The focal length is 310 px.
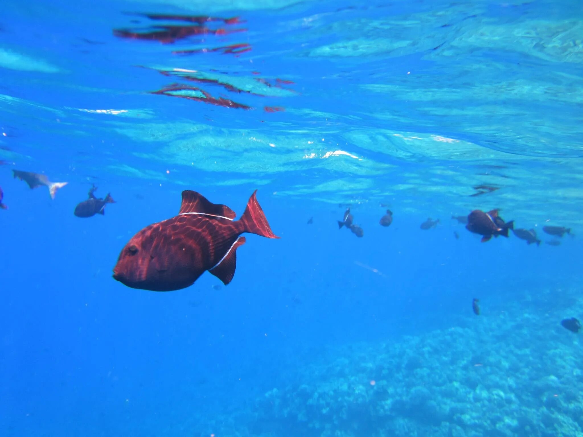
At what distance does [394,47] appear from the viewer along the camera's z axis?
8.67 m

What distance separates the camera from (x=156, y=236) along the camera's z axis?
2553mm

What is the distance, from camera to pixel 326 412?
60.1 feet

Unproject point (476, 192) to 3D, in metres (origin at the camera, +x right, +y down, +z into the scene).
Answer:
(14.98, -2.13, 24.89)

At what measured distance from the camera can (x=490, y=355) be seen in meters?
21.1

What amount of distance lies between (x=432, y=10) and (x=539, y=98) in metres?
6.59

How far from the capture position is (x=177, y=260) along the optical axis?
8.11ft

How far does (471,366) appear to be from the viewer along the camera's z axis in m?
20.0

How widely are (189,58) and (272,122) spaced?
20.1 ft

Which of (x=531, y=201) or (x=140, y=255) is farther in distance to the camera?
(x=531, y=201)

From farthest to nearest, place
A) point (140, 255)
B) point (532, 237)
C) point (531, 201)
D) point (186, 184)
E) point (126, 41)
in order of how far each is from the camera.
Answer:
point (186, 184), point (531, 201), point (532, 237), point (126, 41), point (140, 255)

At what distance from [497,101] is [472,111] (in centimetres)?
102

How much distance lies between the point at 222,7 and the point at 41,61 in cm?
755

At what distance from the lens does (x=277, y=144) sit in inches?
726

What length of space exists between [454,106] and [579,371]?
17.9 metres

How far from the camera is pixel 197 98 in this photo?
1288 centimetres

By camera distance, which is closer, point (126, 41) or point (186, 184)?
point (126, 41)

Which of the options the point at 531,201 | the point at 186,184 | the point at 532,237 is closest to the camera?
the point at 532,237

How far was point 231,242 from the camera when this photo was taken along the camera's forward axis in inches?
114

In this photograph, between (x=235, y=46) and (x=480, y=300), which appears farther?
(x=480, y=300)

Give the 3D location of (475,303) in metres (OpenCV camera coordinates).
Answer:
(7.33, 3.38, 12.25)

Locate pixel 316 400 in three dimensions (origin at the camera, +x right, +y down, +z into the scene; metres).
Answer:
(1.58, 11.66, 19.73)

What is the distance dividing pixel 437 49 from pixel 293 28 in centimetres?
414
